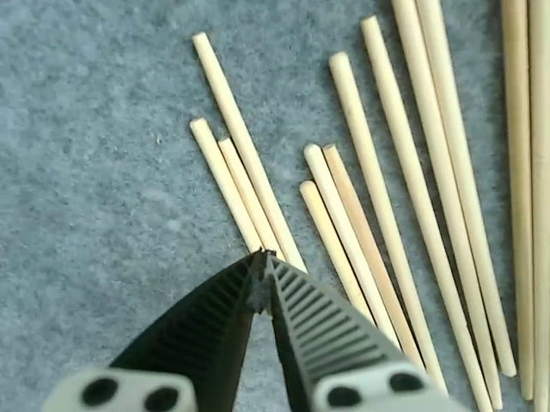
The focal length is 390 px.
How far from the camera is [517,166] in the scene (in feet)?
0.407

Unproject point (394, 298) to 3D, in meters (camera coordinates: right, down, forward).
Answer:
(0.047, 0.036, 0.155)

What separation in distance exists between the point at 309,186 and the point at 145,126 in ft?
0.193

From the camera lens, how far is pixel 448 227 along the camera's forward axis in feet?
0.455

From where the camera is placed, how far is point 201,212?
0.472ft

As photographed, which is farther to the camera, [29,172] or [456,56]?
[29,172]

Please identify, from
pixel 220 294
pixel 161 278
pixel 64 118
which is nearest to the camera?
pixel 220 294

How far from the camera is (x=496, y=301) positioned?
0.489ft

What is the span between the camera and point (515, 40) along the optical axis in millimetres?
107

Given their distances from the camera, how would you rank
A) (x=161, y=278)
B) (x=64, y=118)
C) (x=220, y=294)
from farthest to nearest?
(x=161, y=278), (x=64, y=118), (x=220, y=294)

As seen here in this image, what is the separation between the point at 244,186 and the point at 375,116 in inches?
1.92

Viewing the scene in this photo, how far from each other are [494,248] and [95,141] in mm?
147

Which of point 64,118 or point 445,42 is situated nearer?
point 445,42

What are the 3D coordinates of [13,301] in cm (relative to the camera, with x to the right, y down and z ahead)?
(-11.4, 4.1, 17.0)

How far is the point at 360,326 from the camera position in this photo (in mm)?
93

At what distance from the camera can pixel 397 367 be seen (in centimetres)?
7.8

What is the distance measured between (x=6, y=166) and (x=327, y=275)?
0.409 feet

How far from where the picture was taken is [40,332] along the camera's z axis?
17.7 cm

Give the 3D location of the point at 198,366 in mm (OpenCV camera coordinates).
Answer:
(-16, 34, 83)

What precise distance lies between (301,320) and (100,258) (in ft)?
0.320

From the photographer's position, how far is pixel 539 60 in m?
0.109

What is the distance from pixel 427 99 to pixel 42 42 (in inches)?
4.67

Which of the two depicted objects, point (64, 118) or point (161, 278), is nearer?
point (64, 118)
